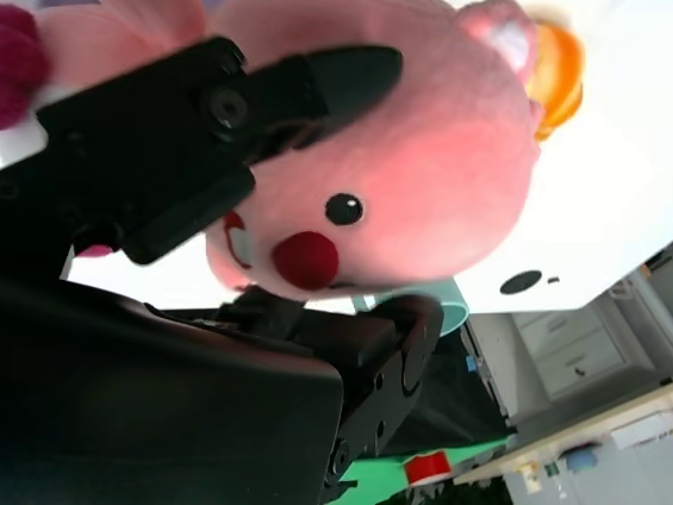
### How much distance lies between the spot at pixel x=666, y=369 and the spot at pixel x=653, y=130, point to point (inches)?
~70 inches.

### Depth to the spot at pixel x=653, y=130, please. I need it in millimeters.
~410 millimeters.

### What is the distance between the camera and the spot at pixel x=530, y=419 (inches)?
~80 inches.

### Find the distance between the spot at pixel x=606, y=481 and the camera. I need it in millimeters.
~1971 millimeters.

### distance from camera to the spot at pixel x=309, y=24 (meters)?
~0.11 meters.

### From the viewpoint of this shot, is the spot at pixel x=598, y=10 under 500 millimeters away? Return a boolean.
True

